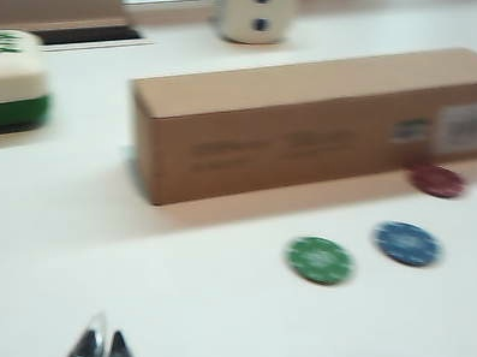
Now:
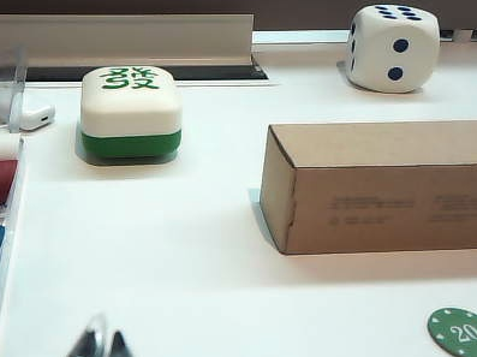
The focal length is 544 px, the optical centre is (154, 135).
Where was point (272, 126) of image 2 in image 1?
[133, 81]
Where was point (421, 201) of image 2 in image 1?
[274, 140]
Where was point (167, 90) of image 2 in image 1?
[31, 53]
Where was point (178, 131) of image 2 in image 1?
[43, 95]
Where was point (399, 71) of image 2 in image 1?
[262, 22]
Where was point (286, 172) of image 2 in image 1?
[145, 124]
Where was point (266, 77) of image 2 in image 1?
[139, 36]
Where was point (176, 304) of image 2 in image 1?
[45, 267]
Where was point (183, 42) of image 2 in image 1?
[54, 5]
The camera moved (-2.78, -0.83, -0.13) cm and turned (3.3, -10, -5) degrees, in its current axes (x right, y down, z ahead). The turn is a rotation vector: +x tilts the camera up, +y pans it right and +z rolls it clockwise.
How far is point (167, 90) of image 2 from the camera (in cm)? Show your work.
Same point in image 1: (31, 53)
Lens distortion: small
Without the rotation = (31, 53) rotated by (-3.3, 10, 5) degrees = (134, 80)
Disparity in x = 134 - 167 = -33 px
Pixels from centre = 134 - 154 = -20 px
Depth = (focal length · move right - pixels from centre · move ahead) / disparity = (544 · (-2.78) - (-20) · (-0.13)) / (-33) = (-1512.32 - 2.6) / (-33) = -1514.92 / (-33) = 45.9 cm
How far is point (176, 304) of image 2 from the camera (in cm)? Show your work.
Same point in image 1: (45, 267)
Lens distortion: small
Without the rotation = (45, 267) rotated by (-3.3, 10, 5) degrees = (128, 292)
Disparity in x = 128 - 176 = -48 px
Pixels from centre = 128 - 154 = -26 px
Depth = (focal length · move right - pixels from centre · move ahead) / disparity = (544 · (-2.78) - (-26) · (-0.13)) / (-48) = (-1512.32 - 3.38) / (-48) = -1515.7 / (-48) = 31.6 cm
